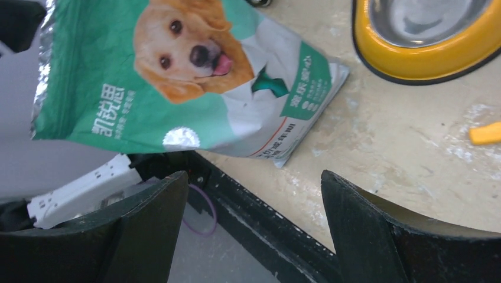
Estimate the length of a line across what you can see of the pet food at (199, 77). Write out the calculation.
Real span: about 37.6 cm
Opposite edges: (40, 63), (337, 90)
Span in the image = sqrt((337 - 40)^2 + (90 - 63)^2) = 298 px
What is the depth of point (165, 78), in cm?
26.7
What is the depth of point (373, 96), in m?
0.401
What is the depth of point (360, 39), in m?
0.398
